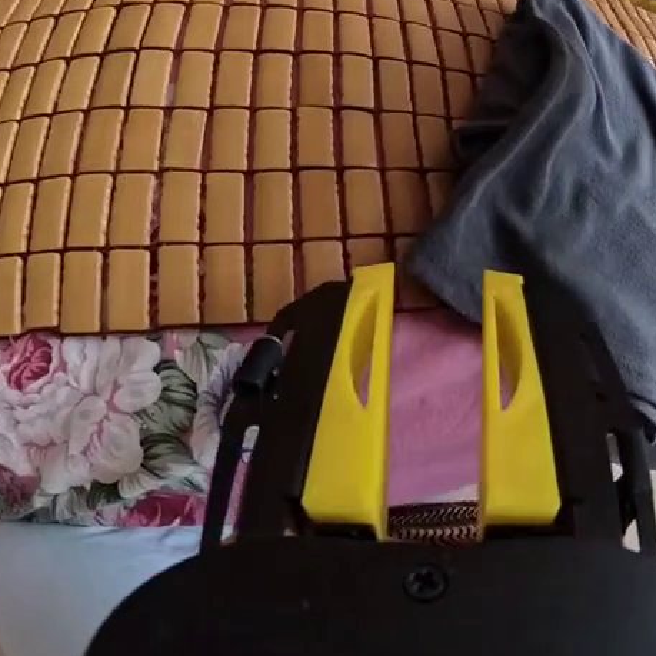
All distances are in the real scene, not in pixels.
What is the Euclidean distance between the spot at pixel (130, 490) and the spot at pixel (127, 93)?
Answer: Approx. 237 mm
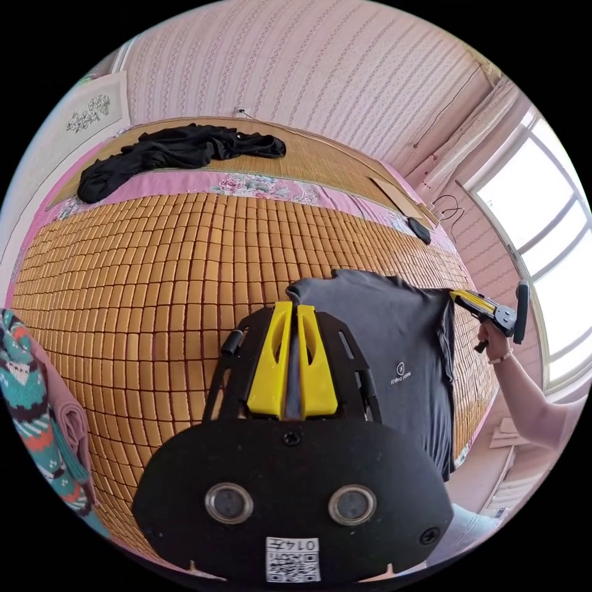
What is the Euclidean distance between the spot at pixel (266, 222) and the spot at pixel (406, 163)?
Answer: Approx. 2182 mm
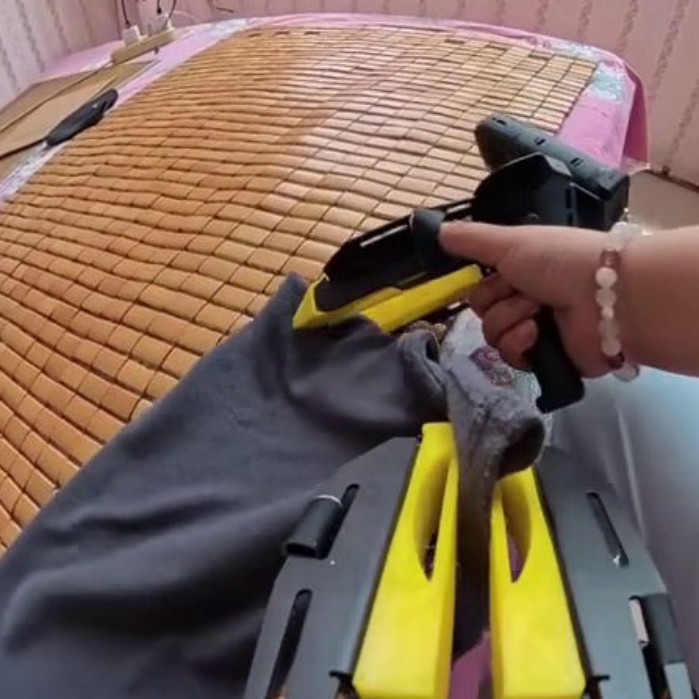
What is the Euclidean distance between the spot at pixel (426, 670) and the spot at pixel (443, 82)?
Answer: Approx. 813 mm
